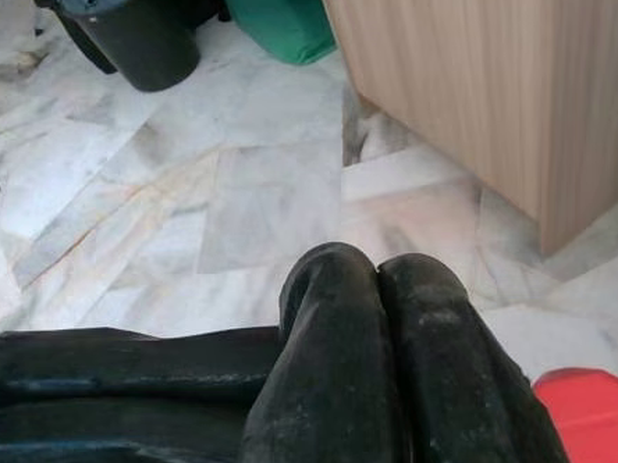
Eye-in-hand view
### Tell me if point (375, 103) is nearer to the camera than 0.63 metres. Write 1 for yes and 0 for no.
0

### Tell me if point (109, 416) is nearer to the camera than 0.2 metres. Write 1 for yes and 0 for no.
1

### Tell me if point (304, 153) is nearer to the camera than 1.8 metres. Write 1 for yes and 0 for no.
1

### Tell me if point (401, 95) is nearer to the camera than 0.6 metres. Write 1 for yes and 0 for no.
0

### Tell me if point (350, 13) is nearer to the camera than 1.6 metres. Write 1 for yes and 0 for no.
1

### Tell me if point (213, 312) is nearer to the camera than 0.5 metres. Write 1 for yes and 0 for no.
0

